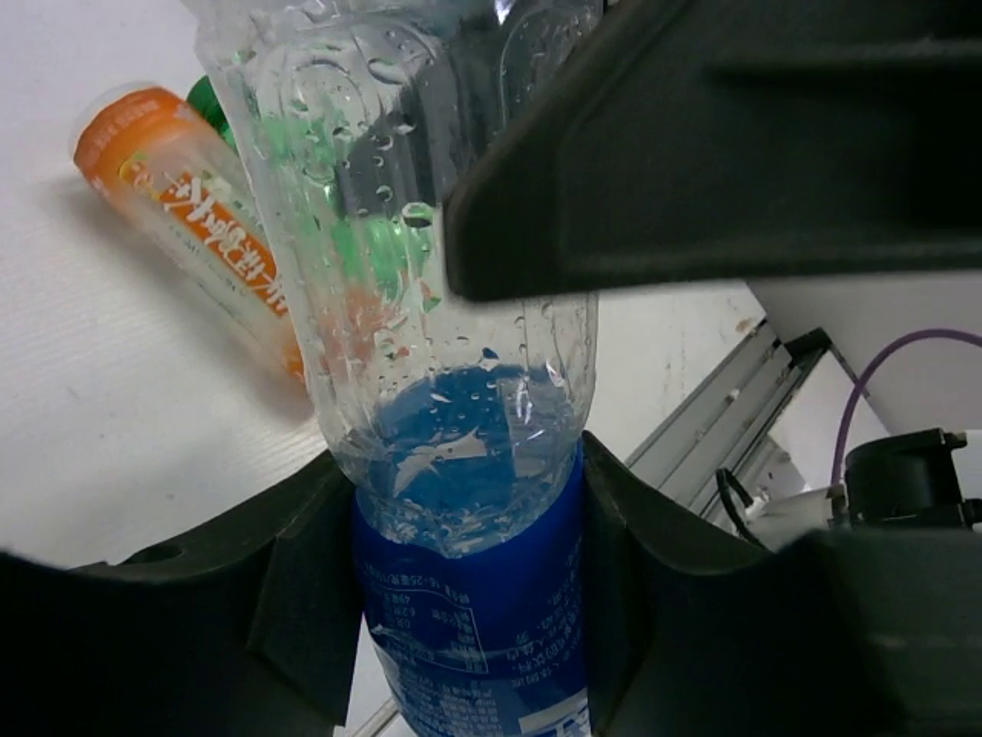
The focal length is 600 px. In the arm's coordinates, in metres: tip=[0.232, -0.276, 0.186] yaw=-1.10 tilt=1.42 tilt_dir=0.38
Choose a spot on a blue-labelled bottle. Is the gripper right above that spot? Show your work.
Blue-labelled bottle: pixel (468, 660)
Going straight down, the gripper lands at: (471, 442)
Error right in the image: about -0.008 m
Error up in the image: about -0.050 m
Image right, in the arm's axes = (cos(yaw), sin(yaw)) = (cos(-1.10), sin(-1.10)) = (0.454, -0.891)
Image up, in the arm's axes = (-sin(yaw), cos(yaw)) = (0.891, 0.454)
Move = error right * image right + error up * image up = -0.008 * (0.454, -0.891) + (-0.050) * (0.891, 0.454) = (-0.048, -0.016) m
Goal = tip + move = (0.232, -0.276) + (-0.048, -0.016) = (0.184, -0.292) m
Distance to move = sqrt((-0.048)^2 + (-0.016)^2) = 0.051 m
Lined up (within 0.02 m)? 0.051 >= 0.02, so no
